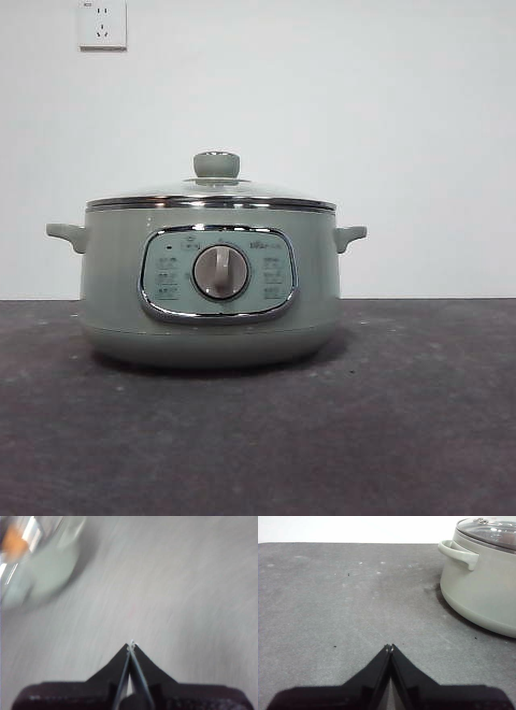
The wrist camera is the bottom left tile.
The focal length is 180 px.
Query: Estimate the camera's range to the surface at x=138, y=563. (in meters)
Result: 0.502
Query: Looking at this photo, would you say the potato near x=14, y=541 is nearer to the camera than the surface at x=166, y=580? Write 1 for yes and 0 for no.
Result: 1
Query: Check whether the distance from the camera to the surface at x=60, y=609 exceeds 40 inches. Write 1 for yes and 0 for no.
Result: 0
